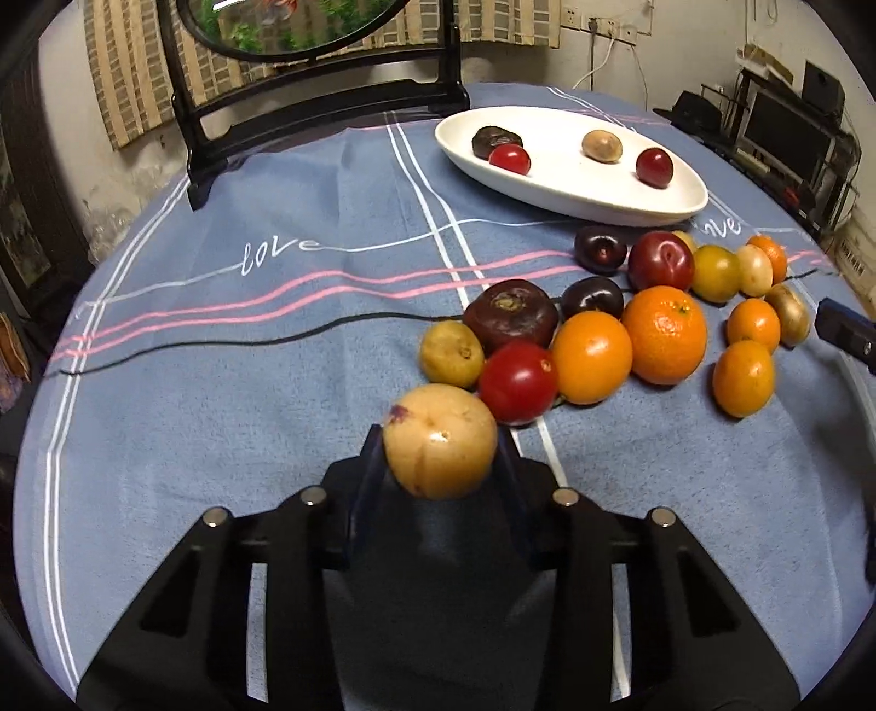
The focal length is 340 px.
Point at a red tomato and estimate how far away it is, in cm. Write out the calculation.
Pixel: (518, 378)
Edges: (496, 350), (543, 413)
Span in the image = √((543 - 496)² + (413 - 350)²) = 79 px
Real span ≈ 2.9 cm
Depth = focal length · real span / span in the image = 340 · 2.9 / 79 = 12.5 cm
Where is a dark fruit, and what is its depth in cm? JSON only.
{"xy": [597, 292], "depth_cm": 14.3}
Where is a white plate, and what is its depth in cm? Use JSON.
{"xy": [606, 203], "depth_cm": 17.0}
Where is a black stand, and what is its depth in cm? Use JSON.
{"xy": [445, 94], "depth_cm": 34.7}
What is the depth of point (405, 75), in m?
0.776
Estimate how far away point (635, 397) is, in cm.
13.5
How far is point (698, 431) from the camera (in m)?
0.120
